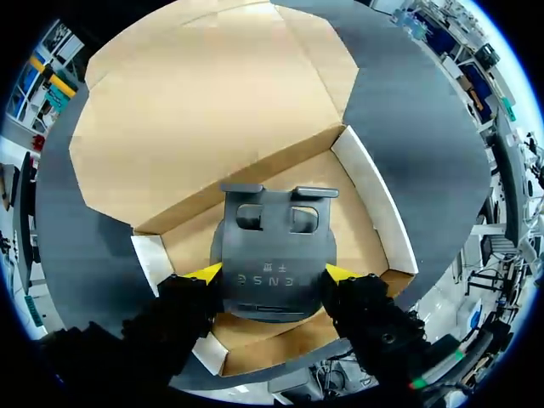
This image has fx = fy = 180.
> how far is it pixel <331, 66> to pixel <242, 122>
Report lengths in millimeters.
85 mm.
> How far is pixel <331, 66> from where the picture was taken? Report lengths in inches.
4 in.
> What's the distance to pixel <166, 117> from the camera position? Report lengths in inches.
4 in.
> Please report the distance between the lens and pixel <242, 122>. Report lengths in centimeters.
11 cm.
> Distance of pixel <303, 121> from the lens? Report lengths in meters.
0.11 m.
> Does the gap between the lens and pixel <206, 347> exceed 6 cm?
Yes.
